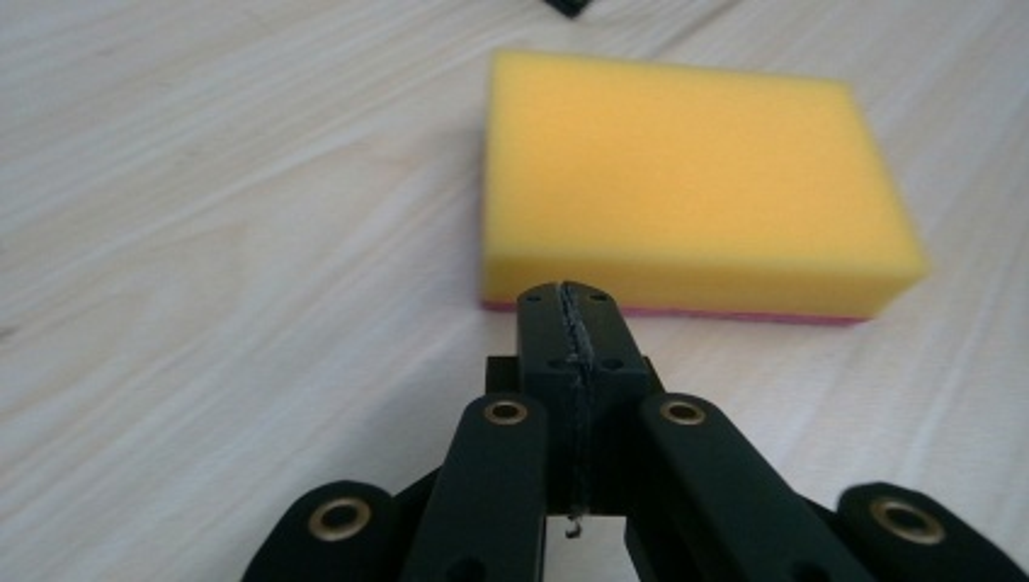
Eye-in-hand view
The yellow sponge at (690, 192) — real length?
Around 4.4 inches
Find the distance between the yellow sponge at (690, 192) and the camera.
Around 5.4 inches
